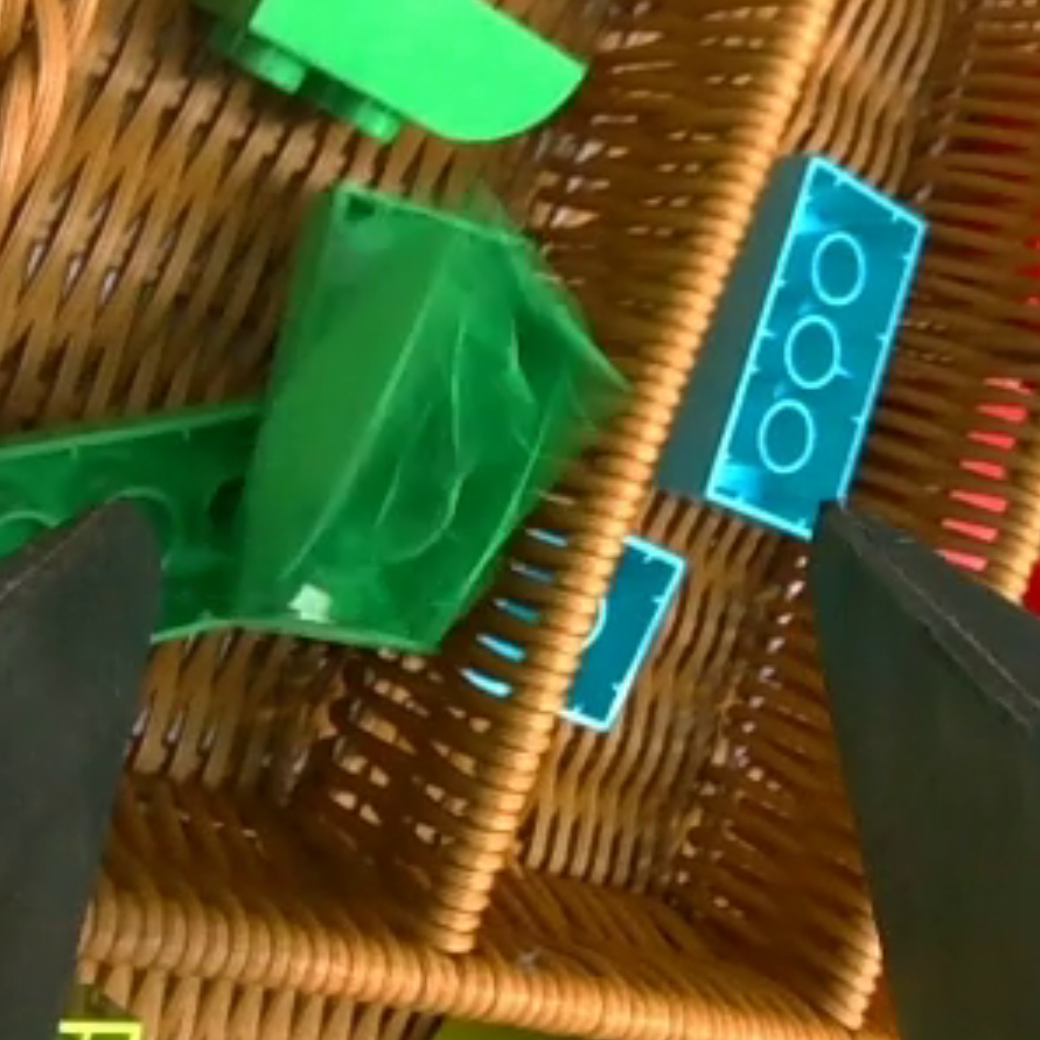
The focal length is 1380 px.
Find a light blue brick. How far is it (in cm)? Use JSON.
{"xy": [772, 428], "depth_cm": 24.1}
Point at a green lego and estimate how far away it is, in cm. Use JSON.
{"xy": [341, 19], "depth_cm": 17.8}
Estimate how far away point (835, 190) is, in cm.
24.1
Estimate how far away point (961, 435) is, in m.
0.25
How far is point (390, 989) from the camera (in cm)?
17.1
